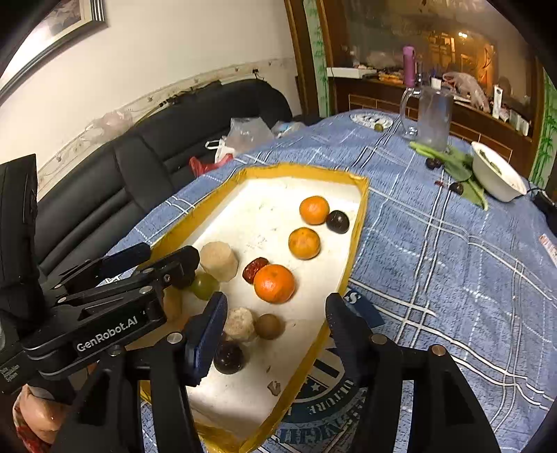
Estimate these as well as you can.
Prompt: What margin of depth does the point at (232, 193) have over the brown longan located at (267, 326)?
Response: That's about 0.148m.

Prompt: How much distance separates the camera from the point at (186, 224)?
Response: Around 0.245m.

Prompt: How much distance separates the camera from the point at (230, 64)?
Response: Roughly 1.001m.

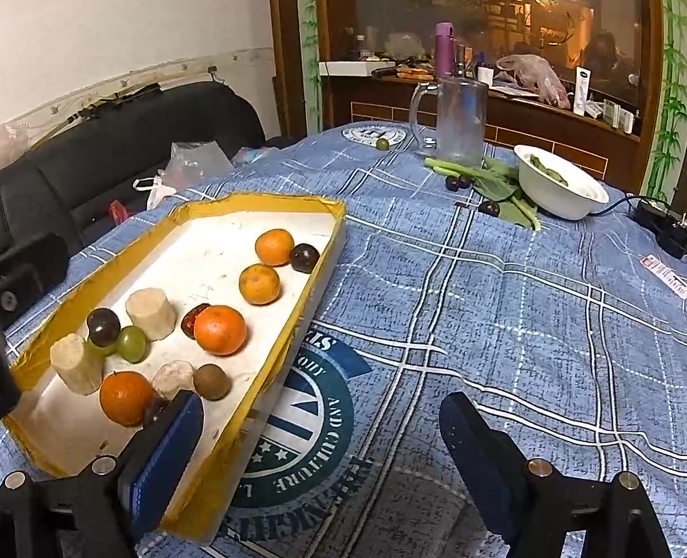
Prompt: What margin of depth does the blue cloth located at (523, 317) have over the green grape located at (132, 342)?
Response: That's about 0.041m.

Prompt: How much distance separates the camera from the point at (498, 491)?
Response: Around 0.065m.

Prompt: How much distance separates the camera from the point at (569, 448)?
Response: Roughly 0.159m.

